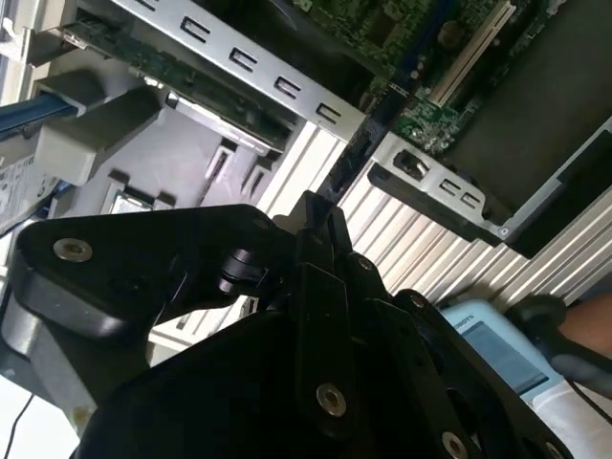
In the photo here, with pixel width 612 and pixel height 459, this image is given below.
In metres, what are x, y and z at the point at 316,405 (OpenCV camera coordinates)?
(0.002, 0.028, 0.060)

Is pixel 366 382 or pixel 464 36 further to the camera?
pixel 464 36

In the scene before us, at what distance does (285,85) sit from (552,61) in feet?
0.758

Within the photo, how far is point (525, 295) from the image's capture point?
0.466m

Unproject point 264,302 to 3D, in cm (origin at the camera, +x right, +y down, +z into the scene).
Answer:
(-1.2, 2.1, 10.9)

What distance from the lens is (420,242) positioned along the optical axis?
0.416m

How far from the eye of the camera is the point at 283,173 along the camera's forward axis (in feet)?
1.216

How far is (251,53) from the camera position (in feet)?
0.527

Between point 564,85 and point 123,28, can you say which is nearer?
point 564,85

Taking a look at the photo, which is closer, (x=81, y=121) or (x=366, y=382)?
(x=366, y=382)

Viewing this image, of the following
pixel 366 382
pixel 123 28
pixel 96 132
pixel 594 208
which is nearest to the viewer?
pixel 366 382

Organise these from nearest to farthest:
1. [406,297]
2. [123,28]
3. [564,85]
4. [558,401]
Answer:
1. [406,297]
2. [564,85]
3. [123,28]
4. [558,401]

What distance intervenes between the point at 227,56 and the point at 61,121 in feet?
0.384

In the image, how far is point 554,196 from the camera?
205mm

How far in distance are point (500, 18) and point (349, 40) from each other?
116 mm

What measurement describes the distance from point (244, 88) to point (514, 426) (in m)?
0.302

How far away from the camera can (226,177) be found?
1.186 ft

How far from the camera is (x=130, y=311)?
67 millimetres

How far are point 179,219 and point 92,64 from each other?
28.9 centimetres

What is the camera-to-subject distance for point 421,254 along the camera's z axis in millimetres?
425

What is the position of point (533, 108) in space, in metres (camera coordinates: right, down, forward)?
(0.168, -0.089, 0.277)

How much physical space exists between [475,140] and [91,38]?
297 millimetres

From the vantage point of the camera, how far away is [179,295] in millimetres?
92
